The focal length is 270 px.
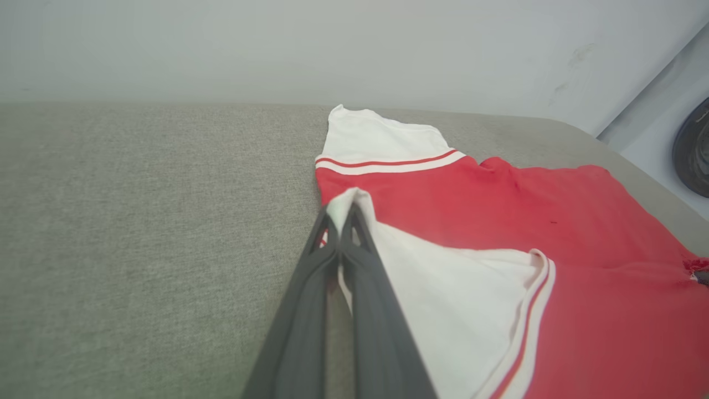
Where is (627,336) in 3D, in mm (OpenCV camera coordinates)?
(194, 105, 179)

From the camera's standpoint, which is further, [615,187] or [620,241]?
[615,187]

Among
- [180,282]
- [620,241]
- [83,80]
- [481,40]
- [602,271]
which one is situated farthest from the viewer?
[481,40]

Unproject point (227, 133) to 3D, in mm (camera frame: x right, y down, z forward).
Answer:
(-117, -52, 250)

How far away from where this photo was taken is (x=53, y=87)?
1.112ft

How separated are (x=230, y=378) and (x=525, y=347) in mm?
160

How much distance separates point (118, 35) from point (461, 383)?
50.2 cm

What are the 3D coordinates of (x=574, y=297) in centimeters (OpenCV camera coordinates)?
(16.3, 8.0, 19.3)

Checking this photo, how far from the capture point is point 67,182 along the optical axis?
169mm

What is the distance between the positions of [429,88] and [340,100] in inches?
7.77

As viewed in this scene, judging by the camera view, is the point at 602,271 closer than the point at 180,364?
No

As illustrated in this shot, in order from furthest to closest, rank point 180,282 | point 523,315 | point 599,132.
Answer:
point 599,132 → point 523,315 → point 180,282

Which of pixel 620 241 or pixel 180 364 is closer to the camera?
pixel 180 364

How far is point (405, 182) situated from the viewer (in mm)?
247

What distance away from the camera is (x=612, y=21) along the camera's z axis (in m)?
0.641

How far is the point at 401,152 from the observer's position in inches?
10.97

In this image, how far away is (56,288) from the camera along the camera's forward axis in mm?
123

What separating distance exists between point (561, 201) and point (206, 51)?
49.3cm

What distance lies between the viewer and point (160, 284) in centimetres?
13.7

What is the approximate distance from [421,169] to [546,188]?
159mm

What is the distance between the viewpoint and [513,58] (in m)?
0.601

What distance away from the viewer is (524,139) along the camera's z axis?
0.408 m

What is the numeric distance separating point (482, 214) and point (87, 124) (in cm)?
35.3
